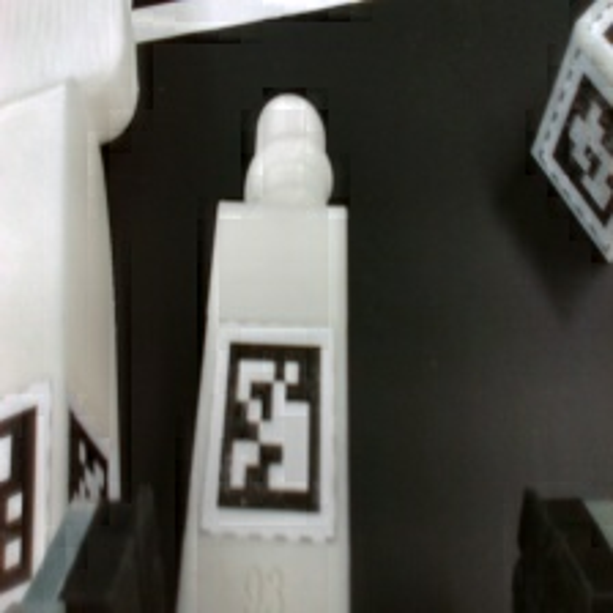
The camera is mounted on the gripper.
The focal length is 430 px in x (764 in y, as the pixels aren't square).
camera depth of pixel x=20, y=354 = 9.0 cm
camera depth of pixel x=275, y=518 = 7.9 cm
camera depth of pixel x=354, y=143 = 14.6 cm
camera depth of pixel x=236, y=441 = 8.4 cm
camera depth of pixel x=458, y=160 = 14.3 cm
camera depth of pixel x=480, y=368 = 12.2 cm
